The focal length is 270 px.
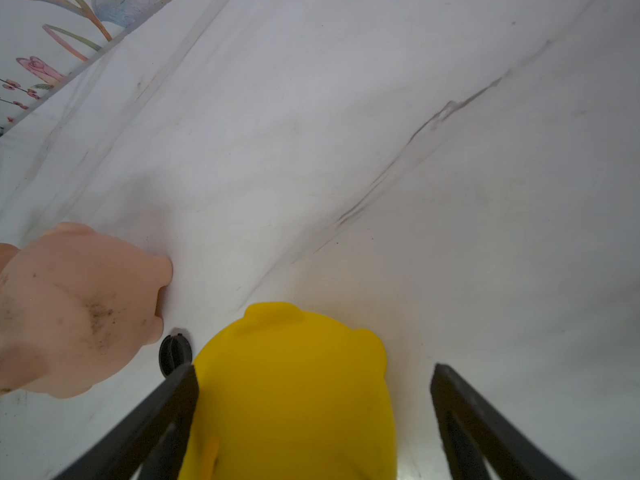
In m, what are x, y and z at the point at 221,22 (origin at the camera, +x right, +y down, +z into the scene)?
(-0.093, -0.192, 0.247)

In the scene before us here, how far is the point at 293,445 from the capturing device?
0.09m

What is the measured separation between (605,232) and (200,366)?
182 mm

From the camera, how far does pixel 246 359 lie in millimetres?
101

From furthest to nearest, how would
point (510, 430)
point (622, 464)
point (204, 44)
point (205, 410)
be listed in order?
point (204, 44)
point (622, 464)
point (205, 410)
point (510, 430)

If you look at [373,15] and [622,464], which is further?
[373,15]

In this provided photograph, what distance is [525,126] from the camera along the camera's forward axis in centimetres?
14.2

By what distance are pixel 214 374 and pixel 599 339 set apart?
6.43 inches

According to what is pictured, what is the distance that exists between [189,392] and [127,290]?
0.16 metres

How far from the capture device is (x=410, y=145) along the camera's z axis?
0.17m

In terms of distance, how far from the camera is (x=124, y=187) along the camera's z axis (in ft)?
0.97

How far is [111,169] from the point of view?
310mm

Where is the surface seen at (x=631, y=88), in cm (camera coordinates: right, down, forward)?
(14.2, -6.4, 12.5)

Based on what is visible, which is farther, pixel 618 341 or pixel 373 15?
pixel 373 15

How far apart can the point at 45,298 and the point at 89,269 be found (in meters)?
0.03

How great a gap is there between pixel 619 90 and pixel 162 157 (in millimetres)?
332

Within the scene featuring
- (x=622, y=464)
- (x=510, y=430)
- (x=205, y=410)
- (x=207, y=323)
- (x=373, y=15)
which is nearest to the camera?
(x=510, y=430)

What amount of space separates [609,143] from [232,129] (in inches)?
9.39

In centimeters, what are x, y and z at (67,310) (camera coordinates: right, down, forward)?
(-16.8, 4.4, 17.7)

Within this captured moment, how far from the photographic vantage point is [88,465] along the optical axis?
0.192ft

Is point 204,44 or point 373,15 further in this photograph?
point 204,44

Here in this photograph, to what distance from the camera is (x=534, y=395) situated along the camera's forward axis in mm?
134

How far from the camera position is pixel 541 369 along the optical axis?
0.13m
